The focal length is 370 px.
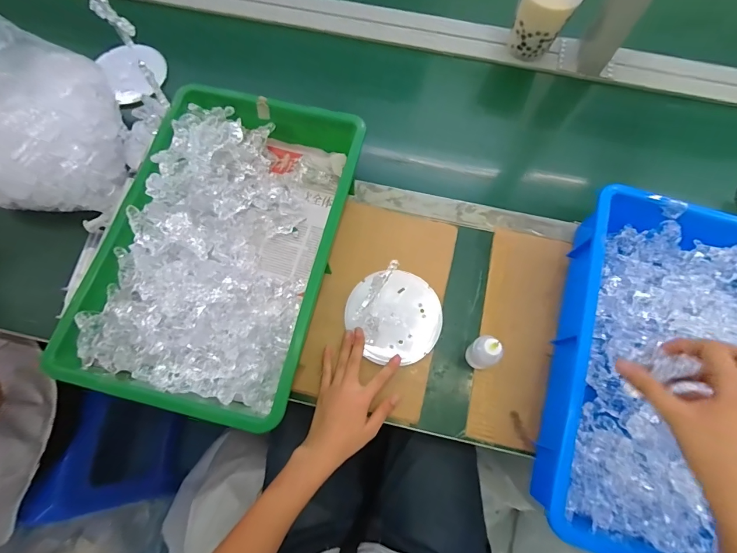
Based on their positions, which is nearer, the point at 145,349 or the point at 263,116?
the point at 145,349

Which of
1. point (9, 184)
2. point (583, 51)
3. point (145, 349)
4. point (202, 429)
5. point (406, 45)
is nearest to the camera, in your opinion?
point (145, 349)

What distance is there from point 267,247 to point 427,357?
0.279 m

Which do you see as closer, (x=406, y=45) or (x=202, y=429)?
(x=406, y=45)

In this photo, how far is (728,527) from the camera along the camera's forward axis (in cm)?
27.4

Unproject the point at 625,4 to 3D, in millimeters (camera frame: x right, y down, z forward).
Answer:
(379, -401, 541)

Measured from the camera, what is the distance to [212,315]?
1.556ft

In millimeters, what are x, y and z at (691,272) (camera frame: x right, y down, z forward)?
(414, -6, 469)

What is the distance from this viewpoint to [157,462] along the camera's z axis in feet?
3.260

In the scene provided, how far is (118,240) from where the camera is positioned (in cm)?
44.9

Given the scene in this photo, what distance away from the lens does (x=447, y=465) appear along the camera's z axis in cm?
54.8

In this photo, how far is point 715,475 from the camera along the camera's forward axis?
280 millimetres

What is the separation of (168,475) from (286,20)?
129.1 cm

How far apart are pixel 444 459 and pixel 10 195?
0.729 metres

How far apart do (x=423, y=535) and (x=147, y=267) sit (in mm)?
523

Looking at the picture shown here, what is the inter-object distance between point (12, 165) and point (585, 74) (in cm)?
88.7

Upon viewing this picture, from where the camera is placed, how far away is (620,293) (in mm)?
473

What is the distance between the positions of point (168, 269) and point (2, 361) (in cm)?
44.9

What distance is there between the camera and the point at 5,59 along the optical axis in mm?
426

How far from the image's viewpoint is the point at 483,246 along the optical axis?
542mm

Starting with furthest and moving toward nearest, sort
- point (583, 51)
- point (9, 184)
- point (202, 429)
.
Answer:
point (202, 429)
point (583, 51)
point (9, 184)

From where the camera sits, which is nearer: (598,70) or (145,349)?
(145,349)

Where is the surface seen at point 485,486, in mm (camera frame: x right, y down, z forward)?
(301, 539, 941)
